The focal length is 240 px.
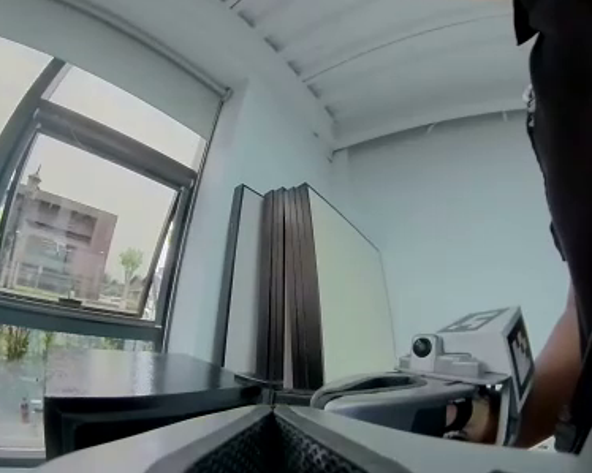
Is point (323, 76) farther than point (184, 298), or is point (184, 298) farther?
point (323, 76)

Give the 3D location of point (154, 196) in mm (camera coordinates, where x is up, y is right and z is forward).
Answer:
(234, -723, 1143)

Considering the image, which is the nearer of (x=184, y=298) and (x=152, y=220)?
(x=184, y=298)

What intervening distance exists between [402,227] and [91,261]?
1.78 m

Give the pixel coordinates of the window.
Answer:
(78,227)

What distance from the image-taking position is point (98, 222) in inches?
35.58

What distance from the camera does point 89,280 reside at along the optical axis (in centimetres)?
82.2

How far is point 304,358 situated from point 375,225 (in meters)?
1.22

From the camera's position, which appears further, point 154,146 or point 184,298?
point 154,146

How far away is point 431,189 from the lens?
5.104 feet

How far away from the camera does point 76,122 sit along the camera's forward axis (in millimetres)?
805

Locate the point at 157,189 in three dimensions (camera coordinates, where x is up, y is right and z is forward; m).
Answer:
(0.278, -0.715, 1.163)

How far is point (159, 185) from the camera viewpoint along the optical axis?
117.3 centimetres

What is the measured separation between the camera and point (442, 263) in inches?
52.94

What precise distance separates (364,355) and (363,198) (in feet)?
3.98

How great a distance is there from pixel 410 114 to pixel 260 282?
1.69 meters

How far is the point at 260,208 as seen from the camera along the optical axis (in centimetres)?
115.7

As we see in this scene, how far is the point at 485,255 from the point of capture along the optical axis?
1.22 meters
